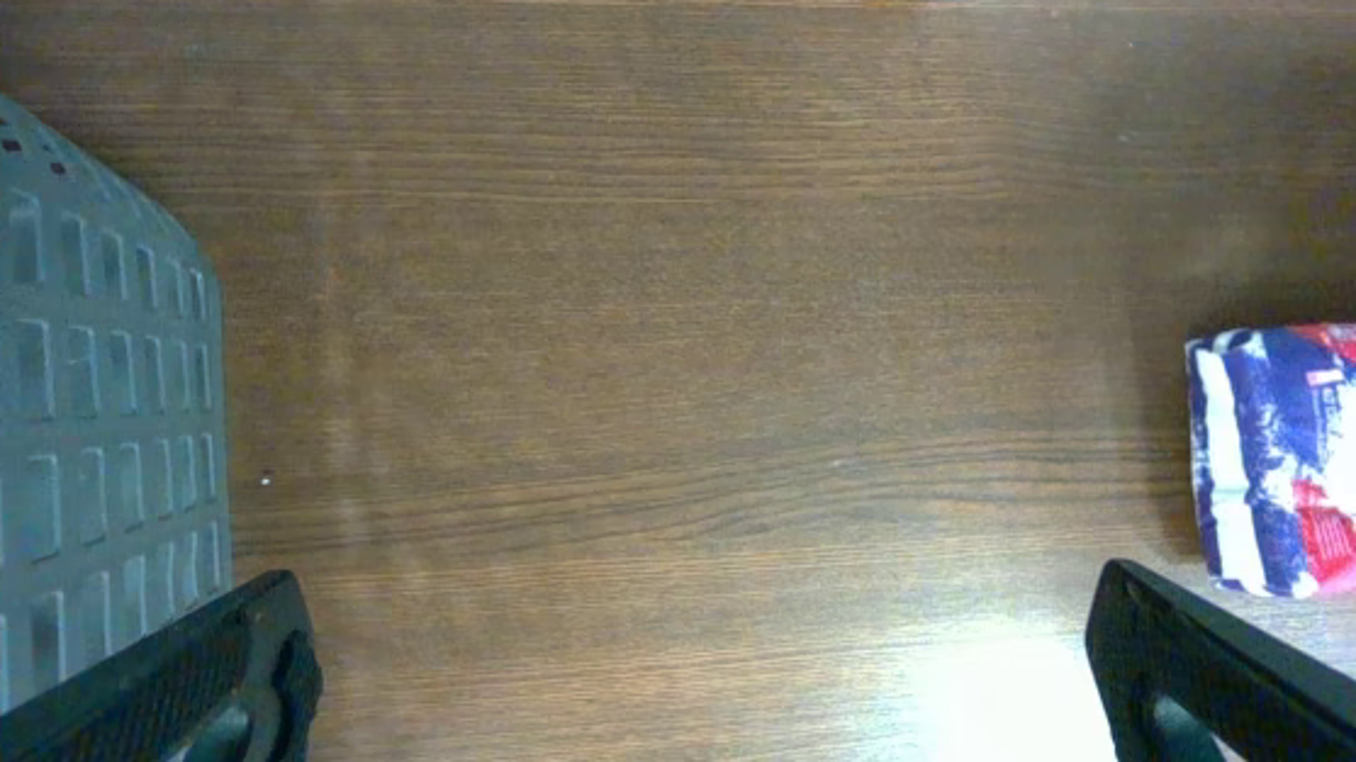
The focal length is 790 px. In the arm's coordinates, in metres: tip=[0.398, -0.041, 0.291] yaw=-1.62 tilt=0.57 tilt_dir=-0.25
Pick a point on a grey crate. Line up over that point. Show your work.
Grey crate: at (79, 548)
Spot straight below the gripper: (626, 461)
Error right in the picture ~ -0.163 m
Error up in the picture ~ -0.017 m
Picture right, in the arm's axes = (cos(yaw), sin(yaw)) = (cos(-1.62), sin(-1.62)) = (-0.049, -0.999)
Picture up, in the arm's axes = (-sin(yaw), cos(yaw)) = (0.999, -0.049)
Move = error right * picture right + error up * picture up = -0.163 * (-0.049, -0.999) + (-0.017) * (0.999, -0.049) = (-0.009, 0.164) m
New position = tip + move = (0.398, -0.041) + (-0.009, 0.164) = (0.389, 0.123) m
Distance to move = sqrt((-0.009)**2 + 0.164**2) = 0.164 m
Lined up to begin with (within 0.02 m)? 0.164 >= 0.02, so no
